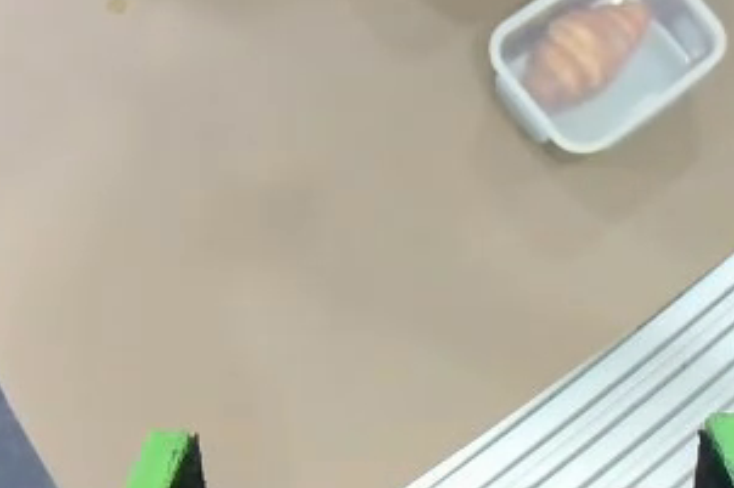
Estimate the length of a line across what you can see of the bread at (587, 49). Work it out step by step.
Physical size ≈ 7.2 cm
Edge pixels: (557, 19), (616, 77)
Apparent size = √((616 − 557)² + (77 − 19)²) = 83 px
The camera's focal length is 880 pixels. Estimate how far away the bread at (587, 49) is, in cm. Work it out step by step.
Distance from the camera = focal length × physical size ÷ apparent size = 880 × 7.2 ÷ 83 = 76.3 cm
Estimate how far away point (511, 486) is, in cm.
81.5
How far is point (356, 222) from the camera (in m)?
0.726
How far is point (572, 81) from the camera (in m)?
0.746
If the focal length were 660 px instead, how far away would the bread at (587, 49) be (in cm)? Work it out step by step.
Distance from the camera = focal length × physical size ÷ apparent size = 660 × 7.2 ÷ 83 = 57.3 cm
